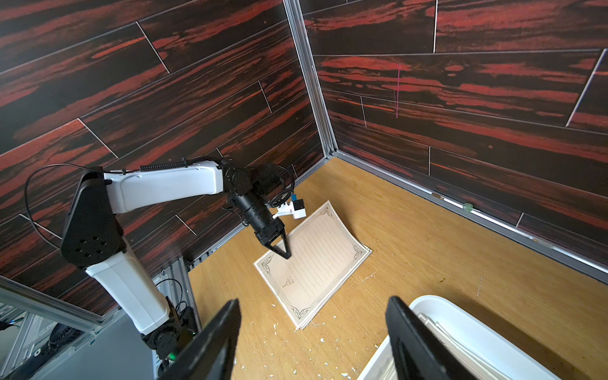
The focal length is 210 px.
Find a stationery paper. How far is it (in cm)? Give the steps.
Location: (305, 279)
Endpoints: (276, 297), (350, 233)
Span in the image = sqrt((350 - 276)**2 + (297 - 233)**2) = 98 px
True span ~ 26.6 cm
Distance from the camera = focal length * true span / span in the image = 210 * 26.6 / 98 = 57.0 cm
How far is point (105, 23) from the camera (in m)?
0.47
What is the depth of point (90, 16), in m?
0.45
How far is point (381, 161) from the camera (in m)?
0.77
